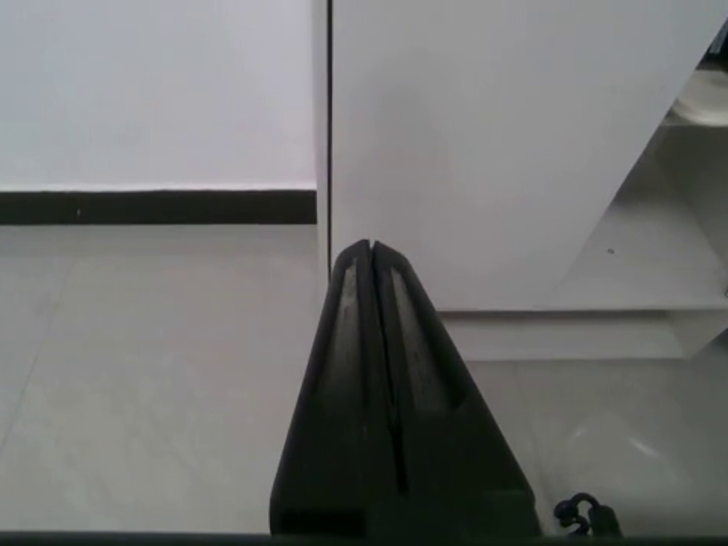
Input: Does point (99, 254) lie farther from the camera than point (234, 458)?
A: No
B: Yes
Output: B: Yes
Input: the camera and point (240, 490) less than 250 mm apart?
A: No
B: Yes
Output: A: No
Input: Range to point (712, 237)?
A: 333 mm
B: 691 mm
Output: B: 691 mm
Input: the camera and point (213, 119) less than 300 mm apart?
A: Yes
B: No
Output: B: No
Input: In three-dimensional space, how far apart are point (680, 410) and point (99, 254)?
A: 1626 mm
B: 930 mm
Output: B: 930 mm
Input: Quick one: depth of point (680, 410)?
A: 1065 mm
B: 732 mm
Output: B: 732 mm
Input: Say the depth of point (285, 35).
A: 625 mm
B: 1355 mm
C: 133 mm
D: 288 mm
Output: A: 625 mm
